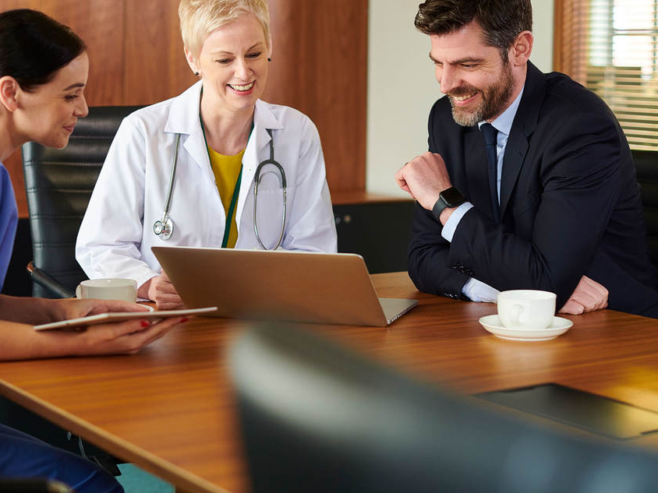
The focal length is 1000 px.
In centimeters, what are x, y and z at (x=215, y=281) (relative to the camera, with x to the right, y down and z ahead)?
(-20, 6, 178)

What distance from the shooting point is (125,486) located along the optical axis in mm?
3210

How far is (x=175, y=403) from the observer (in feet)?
4.22

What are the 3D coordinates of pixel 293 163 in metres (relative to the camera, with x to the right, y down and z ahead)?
(-0.09, -0.22, 2.63)

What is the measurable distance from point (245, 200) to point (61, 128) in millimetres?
742

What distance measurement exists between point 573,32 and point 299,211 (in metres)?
1.85

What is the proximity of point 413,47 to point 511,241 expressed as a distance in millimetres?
2785

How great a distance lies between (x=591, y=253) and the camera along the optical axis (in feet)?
6.52

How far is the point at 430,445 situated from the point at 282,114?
2.28 m

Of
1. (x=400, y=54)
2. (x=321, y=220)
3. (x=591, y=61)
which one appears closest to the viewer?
(x=321, y=220)

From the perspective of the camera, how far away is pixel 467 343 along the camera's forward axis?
166 cm

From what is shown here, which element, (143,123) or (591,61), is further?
(591,61)

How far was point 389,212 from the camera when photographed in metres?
4.48

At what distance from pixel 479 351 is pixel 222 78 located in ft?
3.79

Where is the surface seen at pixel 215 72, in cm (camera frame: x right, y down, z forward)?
(-28, -43, 246)

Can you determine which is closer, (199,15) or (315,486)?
(315,486)

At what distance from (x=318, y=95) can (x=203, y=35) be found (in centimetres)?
234

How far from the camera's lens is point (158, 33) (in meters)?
4.27

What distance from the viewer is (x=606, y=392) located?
1.36 metres

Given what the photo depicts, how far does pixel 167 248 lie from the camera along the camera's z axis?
1.75 m

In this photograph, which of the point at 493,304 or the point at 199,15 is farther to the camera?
the point at 199,15

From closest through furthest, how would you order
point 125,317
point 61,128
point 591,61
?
1. point 125,317
2. point 61,128
3. point 591,61

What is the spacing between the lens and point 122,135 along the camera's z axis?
248 centimetres
